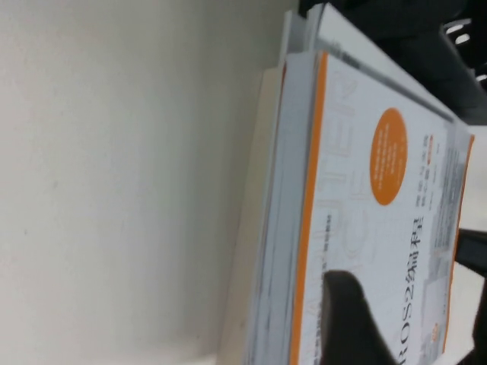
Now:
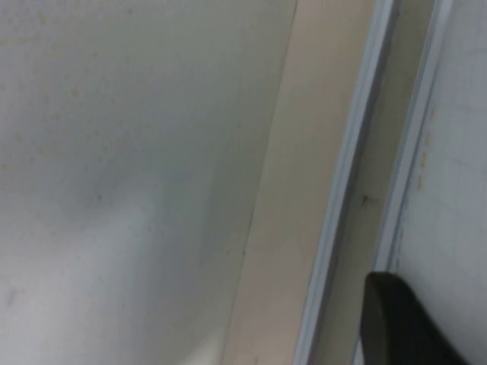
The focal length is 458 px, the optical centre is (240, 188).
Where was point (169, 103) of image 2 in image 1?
[150, 123]
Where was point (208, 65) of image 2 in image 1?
[179, 109]
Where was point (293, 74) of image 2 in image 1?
[258, 125]
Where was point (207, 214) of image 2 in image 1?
[188, 202]
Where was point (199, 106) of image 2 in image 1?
[174, 131]
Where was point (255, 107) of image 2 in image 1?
[226, 142]
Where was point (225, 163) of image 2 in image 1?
[201, 172]
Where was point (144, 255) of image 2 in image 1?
[136, 207]
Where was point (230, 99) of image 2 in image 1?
[202, 132]
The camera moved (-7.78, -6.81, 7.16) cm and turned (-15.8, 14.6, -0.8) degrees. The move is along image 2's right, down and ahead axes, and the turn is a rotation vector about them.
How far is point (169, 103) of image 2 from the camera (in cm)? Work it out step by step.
In image 1: (150, 123)
Lens distortion: small
Without the rotation = (150, 123) rotated by (15.8, -14.6, 0.8) degrees = (6, -31)
Disparity in x = 6 − 169 = -163 px
Pixels from centre = 6 − 240 = -234 px
Depth = (focal length × move right − pixels from centre × move ahead) ÷ disparity = (458 × (-7.78) − (-234) × 7.16) ÷ (-163) = (-3563.24 − (-1675.44)) ÷ (-163) = -1887.8 ÷ (-163) = 11.6 cm
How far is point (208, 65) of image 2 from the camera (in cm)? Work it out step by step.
In image 1: (179, 109)
Lens distortion: small
Without the rotation = (179, 109) rotated by (15.8, -14.6, 0.8) degrees = (42, -46)
Disparity in x = 42 − 208 = -166 px
Pixels from centre = 42 − 240 = -198 px
Depth = (focal length × move right − pixels from centre × move ahead) ÷ disparity = (458 × (-7.78) − (-198) × 7.16) ÷ (-166) = (-3563.24 − (-1417.68)) ÷ (-166) = -2145.56 ÷ (-166) = 12.9 cm
